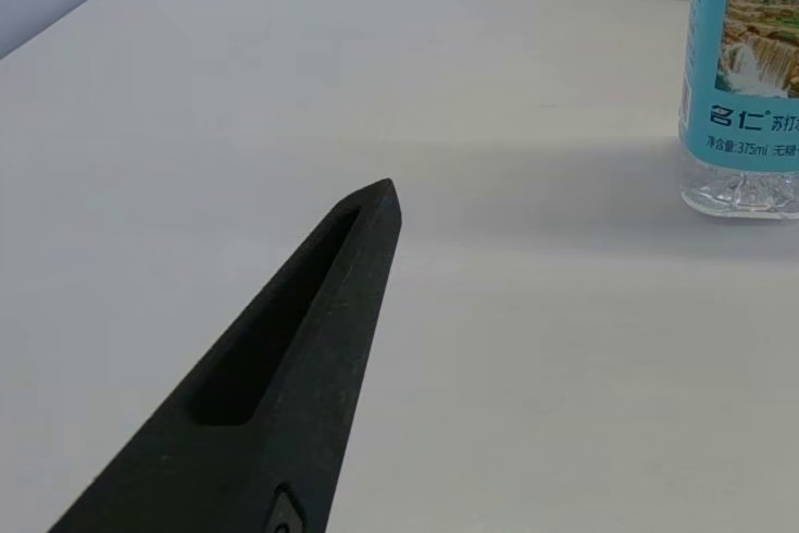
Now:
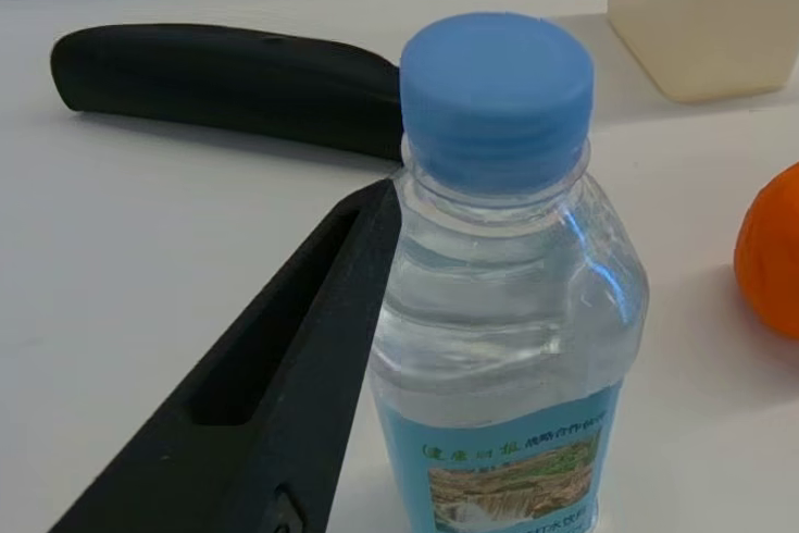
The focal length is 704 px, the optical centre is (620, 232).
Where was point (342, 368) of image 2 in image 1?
on the gripper
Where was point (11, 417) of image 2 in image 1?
[429, 70]
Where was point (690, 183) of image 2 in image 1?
out of view
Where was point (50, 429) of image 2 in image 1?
[450, 79]
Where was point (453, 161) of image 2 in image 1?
out of view
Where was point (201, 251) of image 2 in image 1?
[553, 17]
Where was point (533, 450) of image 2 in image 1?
out of view
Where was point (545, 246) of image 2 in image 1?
out of view
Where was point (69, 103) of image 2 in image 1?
out of view
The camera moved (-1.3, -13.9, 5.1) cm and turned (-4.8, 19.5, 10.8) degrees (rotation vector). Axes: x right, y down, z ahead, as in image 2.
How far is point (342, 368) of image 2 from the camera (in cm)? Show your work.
Same point in image 1: it moves with the camera, so can't triangulate
Estimated depth ~ 9.2 cm
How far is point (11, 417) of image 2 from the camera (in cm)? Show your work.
Same point in image 1: (429, 70)
Lens distortion: too large to triangulate
Estimated depth ~ 23.4 cm
